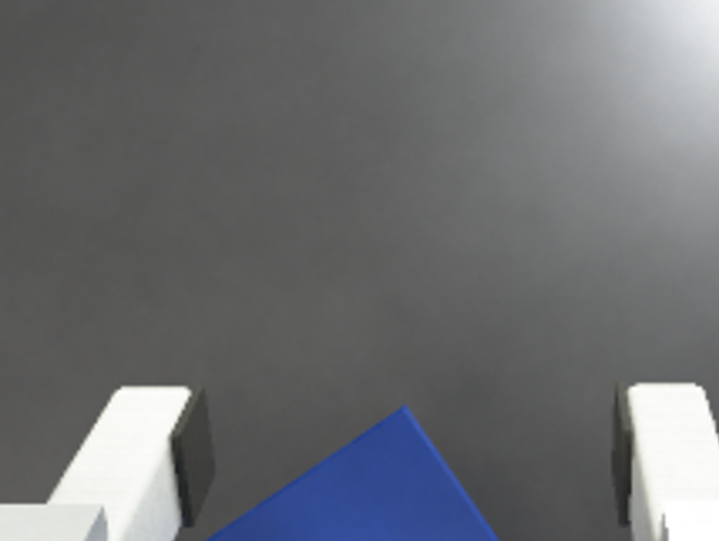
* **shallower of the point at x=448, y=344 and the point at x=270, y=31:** the point at x=448, y=344
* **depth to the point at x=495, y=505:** 0.30 meters
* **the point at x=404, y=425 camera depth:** 0.25 meters
